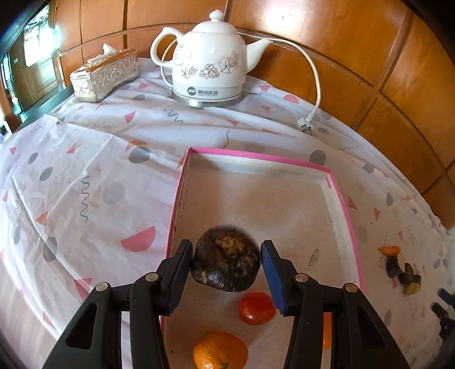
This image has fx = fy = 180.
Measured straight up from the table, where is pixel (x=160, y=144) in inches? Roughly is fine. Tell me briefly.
It's 0 in up.
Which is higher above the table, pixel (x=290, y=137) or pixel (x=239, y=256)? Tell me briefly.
It's pixel (x=239, y=256).
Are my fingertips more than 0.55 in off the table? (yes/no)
yes
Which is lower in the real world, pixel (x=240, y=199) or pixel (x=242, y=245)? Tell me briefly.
It's pixel (x=240, y=199).
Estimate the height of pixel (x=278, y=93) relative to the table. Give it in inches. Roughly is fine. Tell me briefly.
It's 1 in up.
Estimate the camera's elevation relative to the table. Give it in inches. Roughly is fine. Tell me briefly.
The camera is at 6 in.
